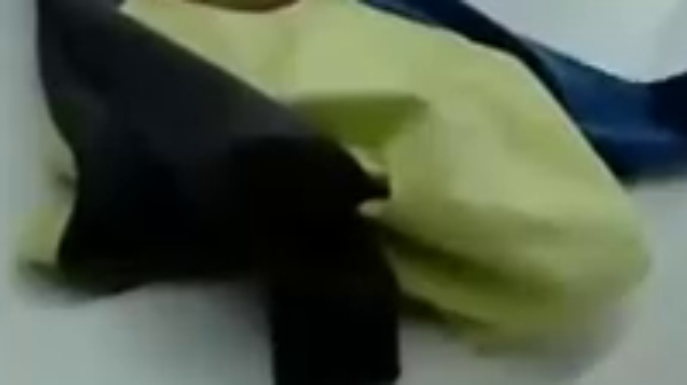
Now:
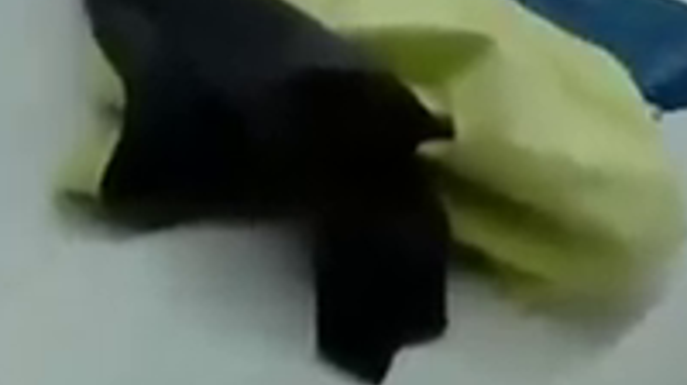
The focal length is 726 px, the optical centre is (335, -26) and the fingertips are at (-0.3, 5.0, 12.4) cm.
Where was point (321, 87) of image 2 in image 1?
[263, 155]
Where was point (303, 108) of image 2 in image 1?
[247, 175]
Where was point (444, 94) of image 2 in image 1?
[382, 156]
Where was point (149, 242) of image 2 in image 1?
[107, 305]
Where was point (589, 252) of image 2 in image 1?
[538, 298]
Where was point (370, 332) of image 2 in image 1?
[326, 383]
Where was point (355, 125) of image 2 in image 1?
[298, 189]
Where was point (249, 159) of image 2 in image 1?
[197, 225]
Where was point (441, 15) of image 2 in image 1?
[381, 77]
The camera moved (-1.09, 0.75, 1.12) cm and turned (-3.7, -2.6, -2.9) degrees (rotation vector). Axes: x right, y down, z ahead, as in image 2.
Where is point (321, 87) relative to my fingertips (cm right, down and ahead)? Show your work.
Same point in image 1: (263, 155)
Lens distortion: small
Corrected for the turn = (263, 155) rotated by (3.7, 2.6, 2.9) degrees = (289, 102)
Parallax in x = 289 - 321 = -32 px
Pixels from centre = 289 - 335 = -46 px
Depth = (focal length * move right - pixels from centre * move ahead) / parallax = (726 * (-1.09) - (-46) * 1.12) / (-32) = (-791.34 - (-51.52)) / (-32) = -739.82 / (-32) = 23.1 cm
Right of the camera = (x - centre x) * depth / focal length = (321 - 335) * 23.1 / 726 = -0.4 cm
Down from the camera = (y - centre y) * depth / focal length = (87 - (-26)) * 23.1 / 726 = 3.6 cm
Offset = (right, down, depth) - fingertips = (-0.4, 3.6, 23.1) - (-0.3, 5.0, 12.4) = (-0.1, -1.4, 10.7) cm
Between the fingers? no
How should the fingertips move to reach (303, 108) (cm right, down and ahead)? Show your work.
Same point in image 1: (247, 175)
Lens distortion: too large to triangulate
Depth ≈ 21.9 cm
Right of the camera = (x - centre x) * depth / focal length = (303 - 335) * 21.9 / 726 = -1.0 cm
Down from the camera = (y - centre y) * depth / focal length = (108 - (-26)) * 21.9 / 726 = 4.0 cm
Offset = (right, down, depth) - fingertips = (-1.0, 4.0, 21.9) - (-0.3, 5.0, 12.4) = (-0.7, -1.0, 9.5) cm
Between the fingers? no
